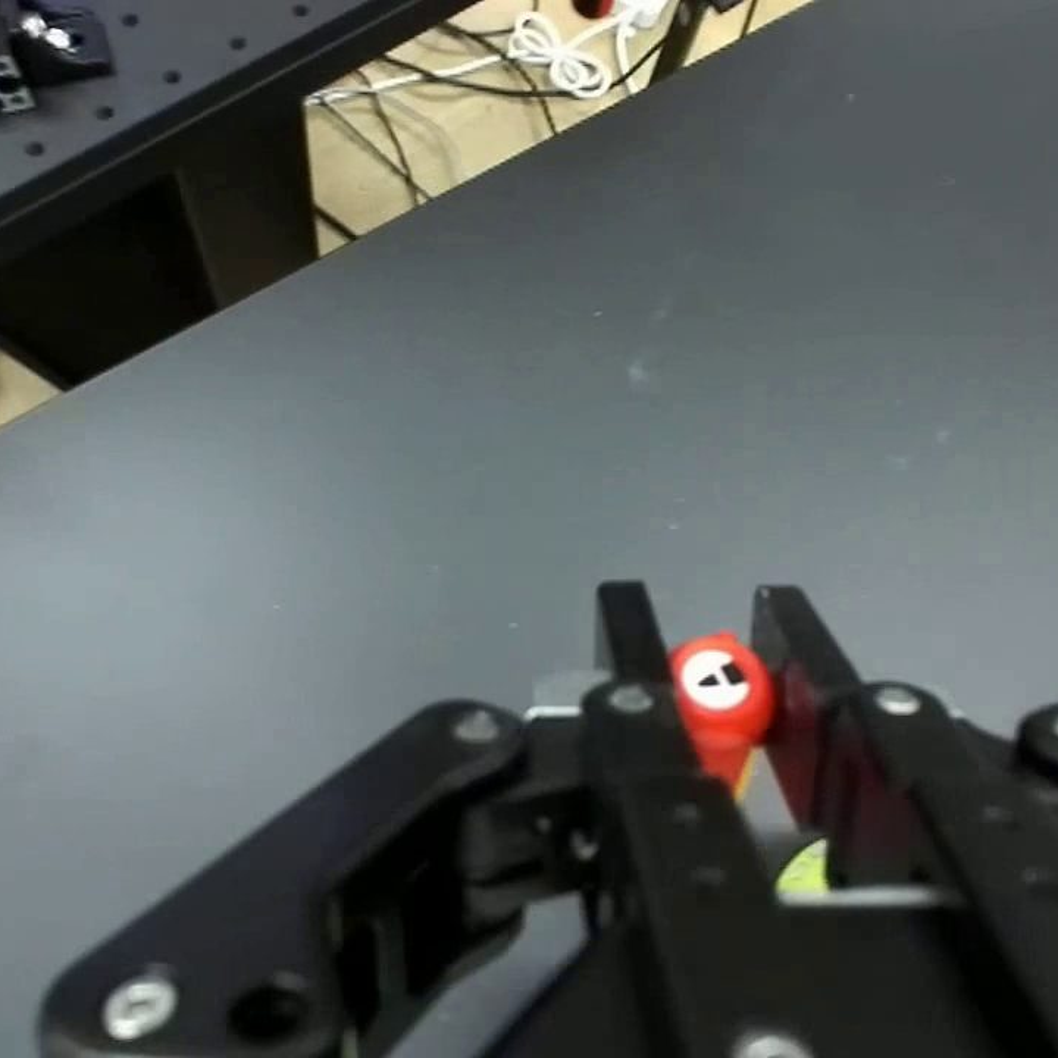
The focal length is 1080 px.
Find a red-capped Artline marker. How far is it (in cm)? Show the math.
Pixel: (720, 678)
Edges: (705, 637), (747, 764)
Span in the image = √((747 − 705)² + (764 − 637)²) = 134 px
True span ≈ 1.9 cm
Depth = focal length × true span / span in the image = 1080 × 1.9 / 134 = 15.3 cm
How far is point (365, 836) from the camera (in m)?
0.101
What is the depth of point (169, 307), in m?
0.770
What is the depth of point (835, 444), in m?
0.504
